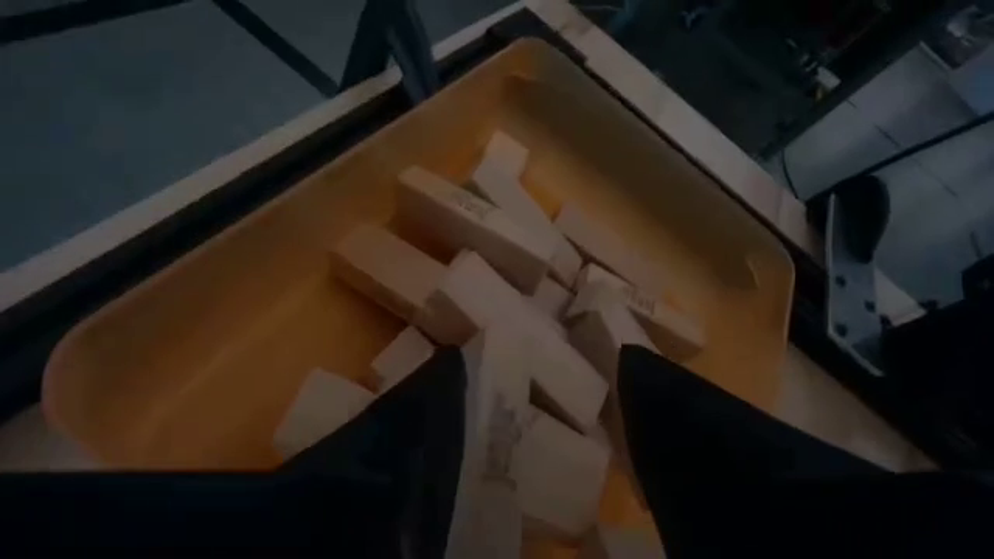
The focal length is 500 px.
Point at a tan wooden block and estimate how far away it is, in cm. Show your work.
Location: (389, 270)
Endpoints: (368, 295), (401, 241)
Size in the image = √((401 - 368)² + (295 - 241)²) = 63 px
True size ≈ 2.7 cm
Depth = focal length × true size / size in the image = 500 × 2.7 / 63 = 21.4 cm
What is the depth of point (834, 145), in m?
2.837
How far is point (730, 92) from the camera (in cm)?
259.7
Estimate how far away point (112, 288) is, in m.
0.165
